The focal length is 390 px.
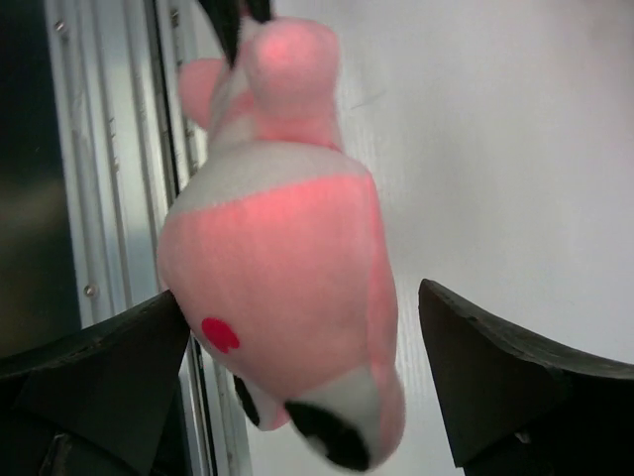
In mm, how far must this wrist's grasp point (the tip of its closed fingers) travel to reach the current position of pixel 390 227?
199

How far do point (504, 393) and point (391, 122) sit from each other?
293 mm

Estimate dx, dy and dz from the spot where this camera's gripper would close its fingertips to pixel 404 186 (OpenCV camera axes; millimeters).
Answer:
(79, -65, 187)

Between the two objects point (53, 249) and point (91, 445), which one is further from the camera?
point (53, 249)

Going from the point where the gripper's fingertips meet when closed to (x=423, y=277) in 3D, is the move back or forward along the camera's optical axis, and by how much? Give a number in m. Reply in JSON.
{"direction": "forward", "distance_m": 0.182}

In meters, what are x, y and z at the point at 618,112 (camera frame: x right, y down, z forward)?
(0.258, -0.110, 0.333)

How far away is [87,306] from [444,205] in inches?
12.64

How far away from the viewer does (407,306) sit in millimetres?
330

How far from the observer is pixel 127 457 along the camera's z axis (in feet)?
0.318

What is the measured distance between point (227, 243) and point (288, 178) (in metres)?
0.025

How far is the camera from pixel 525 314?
327mm

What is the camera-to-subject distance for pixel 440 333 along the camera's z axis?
123 millimetres

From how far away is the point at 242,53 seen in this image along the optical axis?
0.477ft

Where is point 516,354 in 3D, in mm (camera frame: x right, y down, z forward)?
(40, 23, 78)

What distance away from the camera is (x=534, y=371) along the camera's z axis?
2.73 inches

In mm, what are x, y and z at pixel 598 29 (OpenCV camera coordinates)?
(243, -184, 337)

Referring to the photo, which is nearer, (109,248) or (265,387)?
(265,387)

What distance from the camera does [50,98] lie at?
13.78 inches

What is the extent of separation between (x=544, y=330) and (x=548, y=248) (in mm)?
69

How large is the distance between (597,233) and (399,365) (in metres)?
0.202

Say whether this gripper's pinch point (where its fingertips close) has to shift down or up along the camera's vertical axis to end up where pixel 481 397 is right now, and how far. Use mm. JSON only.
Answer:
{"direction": "down", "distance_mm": 18}

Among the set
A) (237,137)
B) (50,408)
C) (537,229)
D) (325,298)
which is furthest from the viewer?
(537,229)

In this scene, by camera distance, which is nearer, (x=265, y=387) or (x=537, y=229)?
(x=265, y=387)

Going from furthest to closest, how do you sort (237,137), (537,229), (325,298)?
(537,229), (237,137), (325,298)

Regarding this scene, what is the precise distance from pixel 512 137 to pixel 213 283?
0.315 m

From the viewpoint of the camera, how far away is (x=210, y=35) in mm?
349

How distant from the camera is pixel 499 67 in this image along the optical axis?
1.111 ft
